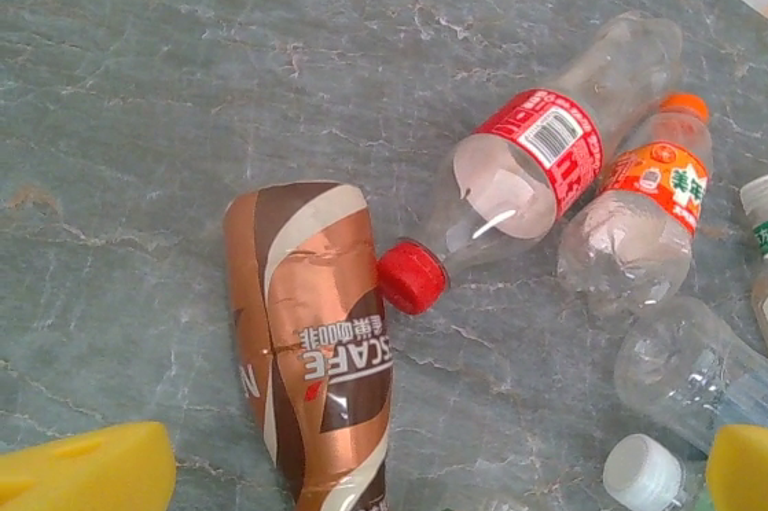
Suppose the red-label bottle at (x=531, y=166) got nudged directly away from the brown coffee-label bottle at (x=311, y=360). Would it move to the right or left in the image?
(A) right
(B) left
A
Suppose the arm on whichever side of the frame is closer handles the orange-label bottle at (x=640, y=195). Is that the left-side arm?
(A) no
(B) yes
A
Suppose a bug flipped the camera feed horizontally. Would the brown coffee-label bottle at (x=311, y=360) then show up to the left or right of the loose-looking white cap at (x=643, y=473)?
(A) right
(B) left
A
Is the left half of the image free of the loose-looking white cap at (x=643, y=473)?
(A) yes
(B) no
A
